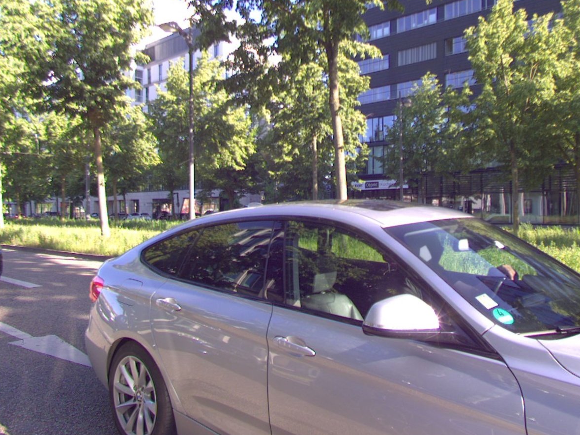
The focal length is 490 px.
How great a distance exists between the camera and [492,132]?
56.7 ft

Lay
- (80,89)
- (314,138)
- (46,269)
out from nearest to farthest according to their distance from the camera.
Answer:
(46,269) → (80,89) → (314,138)

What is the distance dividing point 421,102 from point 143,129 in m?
18.6

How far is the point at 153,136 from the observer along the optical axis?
111 feet

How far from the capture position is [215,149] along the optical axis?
3085 cm

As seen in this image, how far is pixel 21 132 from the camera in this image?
2223 centimetres

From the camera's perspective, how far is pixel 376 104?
2007 inches

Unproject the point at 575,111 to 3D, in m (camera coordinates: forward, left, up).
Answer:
(17.09, -10.13, 3.64)

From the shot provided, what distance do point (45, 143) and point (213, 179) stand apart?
48.6ft

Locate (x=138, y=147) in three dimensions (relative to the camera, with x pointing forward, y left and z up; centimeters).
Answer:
(3854, 1187, 533)

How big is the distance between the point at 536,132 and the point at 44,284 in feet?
80.6

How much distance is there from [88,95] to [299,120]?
10522 mm

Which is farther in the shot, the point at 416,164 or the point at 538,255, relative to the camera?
the point at 416,164

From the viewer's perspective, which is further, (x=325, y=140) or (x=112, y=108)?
(x=325, y=140)

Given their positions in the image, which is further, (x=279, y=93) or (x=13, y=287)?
(x=279, y=93)

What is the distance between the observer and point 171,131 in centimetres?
2986

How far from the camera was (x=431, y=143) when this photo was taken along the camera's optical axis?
3141cm

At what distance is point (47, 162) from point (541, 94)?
43379 mm

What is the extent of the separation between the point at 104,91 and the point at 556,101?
15.7 metres

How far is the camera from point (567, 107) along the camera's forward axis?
17.4 meters

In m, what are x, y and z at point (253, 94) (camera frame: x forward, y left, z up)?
(12.10, 0.90, 2.97)

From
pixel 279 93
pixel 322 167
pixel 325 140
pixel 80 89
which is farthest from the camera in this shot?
pixel 322 167

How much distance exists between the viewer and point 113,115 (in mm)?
17004
